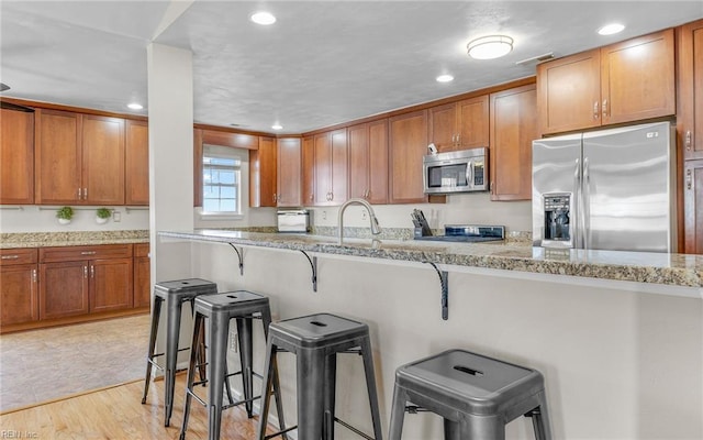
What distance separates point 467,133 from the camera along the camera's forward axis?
13.7 feet

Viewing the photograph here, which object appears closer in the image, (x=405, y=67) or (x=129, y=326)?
(x=405, y=67)

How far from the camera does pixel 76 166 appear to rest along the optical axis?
470 cm

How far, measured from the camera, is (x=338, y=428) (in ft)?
6.35

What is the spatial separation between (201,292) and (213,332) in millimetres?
640

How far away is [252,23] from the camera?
259cm

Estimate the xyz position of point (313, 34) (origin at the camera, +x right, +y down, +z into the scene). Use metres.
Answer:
(-0.25, -1.21, 2.76)

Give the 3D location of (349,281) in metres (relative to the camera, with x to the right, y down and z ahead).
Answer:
(-0.01, 0.28, 1.93)

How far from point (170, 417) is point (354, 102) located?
3.32m

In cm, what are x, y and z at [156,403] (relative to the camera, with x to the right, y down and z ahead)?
(-121, 113, 262)

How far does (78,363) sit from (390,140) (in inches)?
145

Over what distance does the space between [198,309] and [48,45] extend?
2313mm

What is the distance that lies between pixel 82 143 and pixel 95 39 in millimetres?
2292

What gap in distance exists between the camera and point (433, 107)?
4.45 meters

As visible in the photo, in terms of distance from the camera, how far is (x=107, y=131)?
488 cm

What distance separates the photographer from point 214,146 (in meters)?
6.00

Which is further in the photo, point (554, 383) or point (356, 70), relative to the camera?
point (356, 70)

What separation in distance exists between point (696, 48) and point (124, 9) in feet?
11.2

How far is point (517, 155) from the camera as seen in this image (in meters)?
3.79

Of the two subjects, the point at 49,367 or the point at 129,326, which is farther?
the point at 129,326

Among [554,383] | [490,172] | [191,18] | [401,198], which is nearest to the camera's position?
[554,383]

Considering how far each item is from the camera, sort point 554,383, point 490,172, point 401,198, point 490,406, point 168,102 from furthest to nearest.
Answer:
point 401,198
point 490,172
point 168,102
point 554,383
point 490,406

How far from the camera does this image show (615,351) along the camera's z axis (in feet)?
3.70
